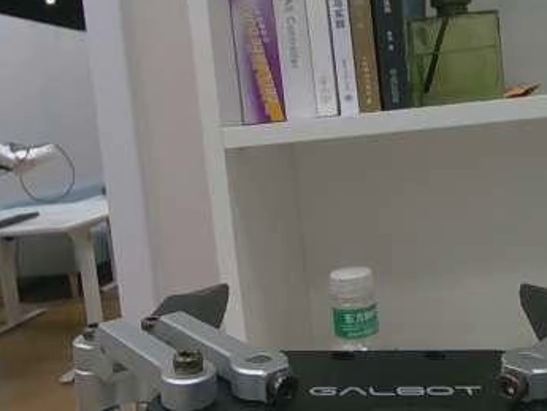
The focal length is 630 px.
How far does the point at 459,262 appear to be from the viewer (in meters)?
0.746

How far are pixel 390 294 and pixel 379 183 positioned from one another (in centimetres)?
13.9

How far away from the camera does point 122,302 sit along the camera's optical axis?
2.878ft

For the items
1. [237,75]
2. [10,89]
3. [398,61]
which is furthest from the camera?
[10,89]

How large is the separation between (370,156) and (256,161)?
17.9cm

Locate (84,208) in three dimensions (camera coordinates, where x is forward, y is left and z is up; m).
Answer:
(3.671, 1.055, -0.010)

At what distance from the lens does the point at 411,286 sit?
0.766 metres

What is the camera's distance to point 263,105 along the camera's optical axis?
1.955 ft

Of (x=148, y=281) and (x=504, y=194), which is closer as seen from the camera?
(x=504, y=194)

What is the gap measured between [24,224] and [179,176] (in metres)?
2.696

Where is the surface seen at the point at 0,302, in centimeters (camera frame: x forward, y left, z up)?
(454.9, 184.8, -64.9)

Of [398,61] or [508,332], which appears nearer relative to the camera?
[398,61]

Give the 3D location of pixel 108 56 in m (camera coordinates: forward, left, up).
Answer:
(0.829, 0.214, 0.196)

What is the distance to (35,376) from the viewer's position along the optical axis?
10.399 ft

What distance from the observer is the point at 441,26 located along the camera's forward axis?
0.589m

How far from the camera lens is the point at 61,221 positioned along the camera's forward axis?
3.267m

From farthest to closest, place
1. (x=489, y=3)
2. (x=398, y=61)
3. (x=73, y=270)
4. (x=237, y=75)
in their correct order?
(x=73, y=270)
(x=489, y=3)
(x=237, y=75)
(x=398, y=61)

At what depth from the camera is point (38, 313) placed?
4212 mm

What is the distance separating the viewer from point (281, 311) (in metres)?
0.683

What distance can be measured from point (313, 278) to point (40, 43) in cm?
501.6

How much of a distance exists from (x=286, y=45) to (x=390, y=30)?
0.327 ft

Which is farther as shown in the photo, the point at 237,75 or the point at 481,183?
the point at 481,183

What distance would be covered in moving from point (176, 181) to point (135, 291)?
0.159 m
